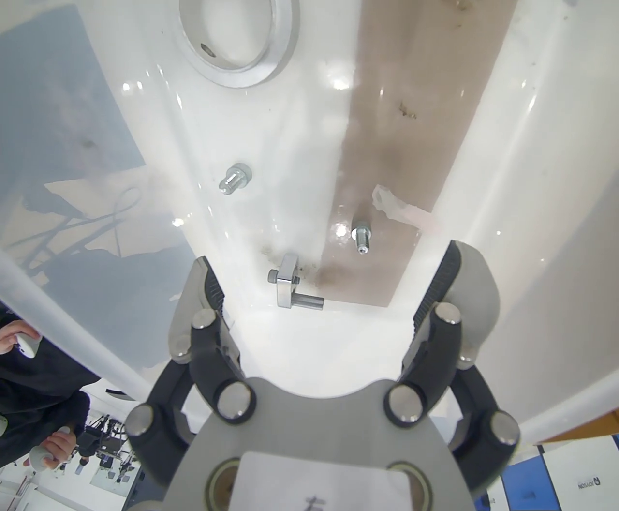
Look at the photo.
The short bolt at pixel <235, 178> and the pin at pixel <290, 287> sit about 7.8cm from each other.
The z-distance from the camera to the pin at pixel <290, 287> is 15.7cm.
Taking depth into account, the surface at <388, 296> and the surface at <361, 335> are 6.6cm apart.
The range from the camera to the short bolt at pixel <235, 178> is 12.2cm.
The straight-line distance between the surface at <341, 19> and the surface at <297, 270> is 14.1cm.
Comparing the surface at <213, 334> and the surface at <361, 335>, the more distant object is the surface at <361, 335>.
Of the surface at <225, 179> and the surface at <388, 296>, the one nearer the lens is the surface at <225, 179>.
